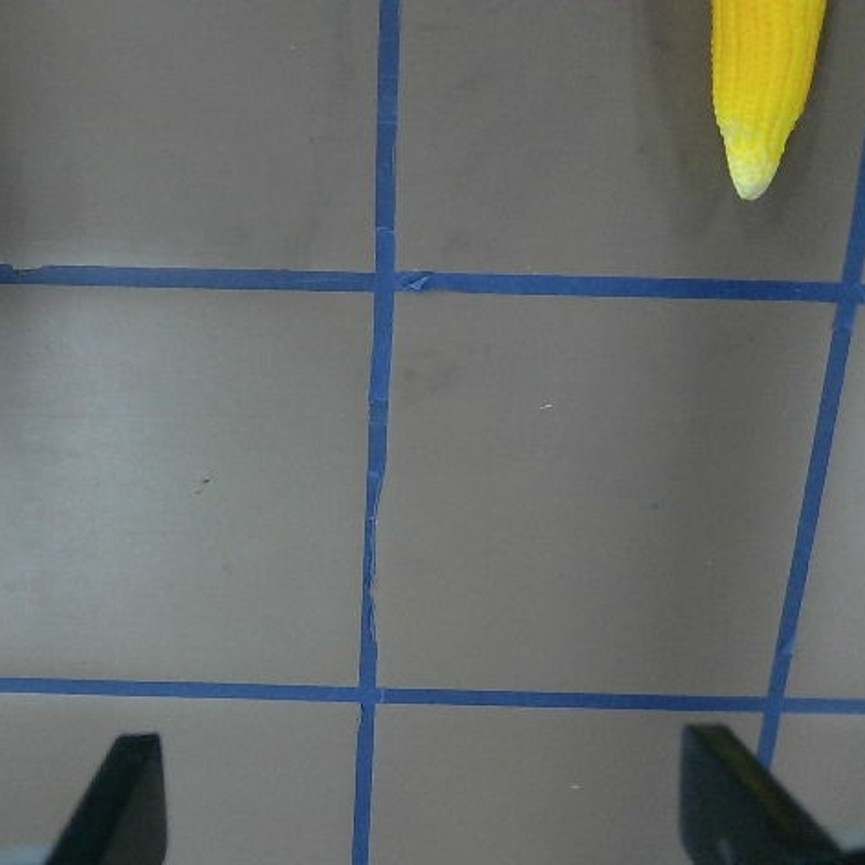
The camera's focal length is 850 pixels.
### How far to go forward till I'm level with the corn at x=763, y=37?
22.8 cm

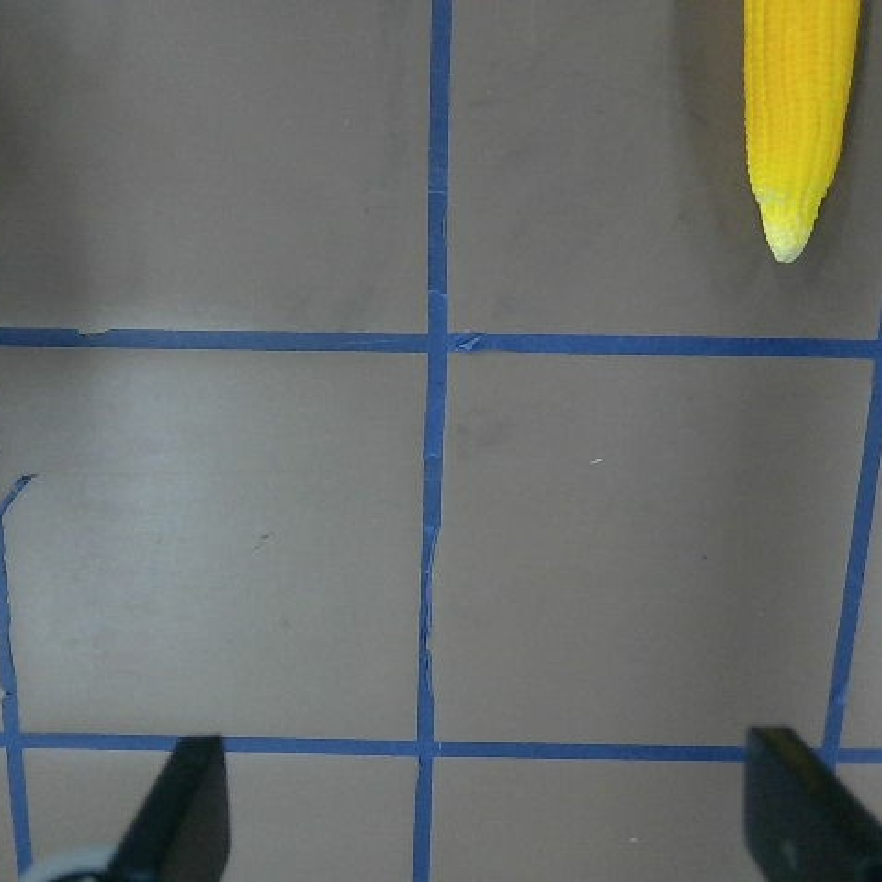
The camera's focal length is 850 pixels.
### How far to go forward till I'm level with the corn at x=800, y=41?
24.1 cm

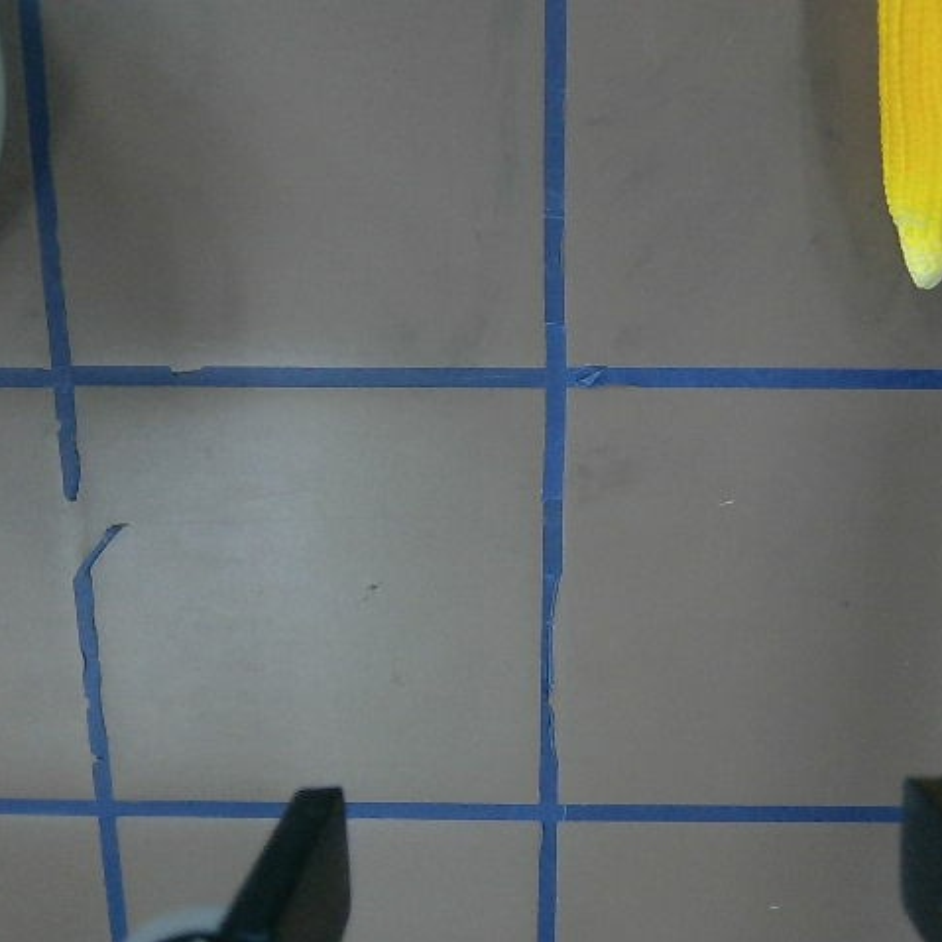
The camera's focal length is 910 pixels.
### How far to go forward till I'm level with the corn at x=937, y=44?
24.2 cm

